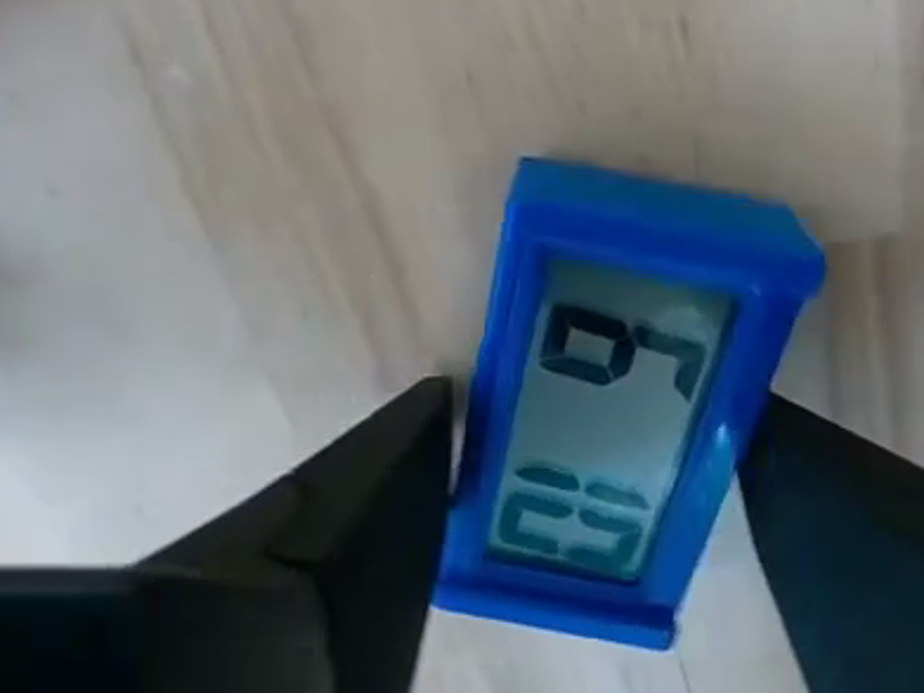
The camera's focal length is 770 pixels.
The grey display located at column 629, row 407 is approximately 2.0 cm in width.
